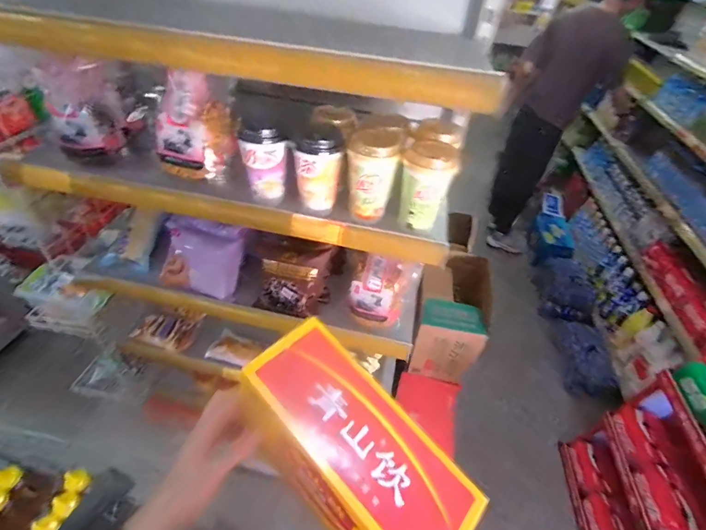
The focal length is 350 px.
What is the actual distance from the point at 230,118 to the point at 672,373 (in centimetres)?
148.8

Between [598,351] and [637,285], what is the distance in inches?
17.09

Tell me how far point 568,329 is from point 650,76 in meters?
1.488

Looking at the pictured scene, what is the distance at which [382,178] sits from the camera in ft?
1.733

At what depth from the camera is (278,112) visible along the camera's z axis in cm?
64.3

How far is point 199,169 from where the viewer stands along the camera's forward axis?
61.9 cm

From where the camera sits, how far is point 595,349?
174.3 centimetres

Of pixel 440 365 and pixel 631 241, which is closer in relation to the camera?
pixel 440 365

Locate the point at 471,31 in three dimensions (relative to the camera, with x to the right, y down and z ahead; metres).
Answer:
(0.207, -0.408, 0.612)

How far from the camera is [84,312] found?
957mm

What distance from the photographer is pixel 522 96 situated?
7.435 ft

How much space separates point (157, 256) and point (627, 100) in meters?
2.752

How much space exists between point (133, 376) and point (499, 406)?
1899 mm

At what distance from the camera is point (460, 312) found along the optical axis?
40.79 inches

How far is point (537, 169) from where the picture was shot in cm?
230.3

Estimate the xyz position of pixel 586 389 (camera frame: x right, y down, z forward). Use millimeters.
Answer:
(1115, 597, 1676)

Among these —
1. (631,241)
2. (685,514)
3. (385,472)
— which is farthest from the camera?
(631,241)

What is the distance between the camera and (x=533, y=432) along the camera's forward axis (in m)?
1.823

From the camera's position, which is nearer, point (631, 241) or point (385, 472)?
point (385, 472)

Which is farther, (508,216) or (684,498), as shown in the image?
(508,216)

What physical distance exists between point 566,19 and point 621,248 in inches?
52.40

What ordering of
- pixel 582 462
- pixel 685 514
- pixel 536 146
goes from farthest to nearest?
pixel 536 146 > pixel 582 462 > pixel 685 514

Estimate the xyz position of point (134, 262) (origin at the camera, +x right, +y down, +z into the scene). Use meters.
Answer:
(-0.526, -0.006, 0.842)
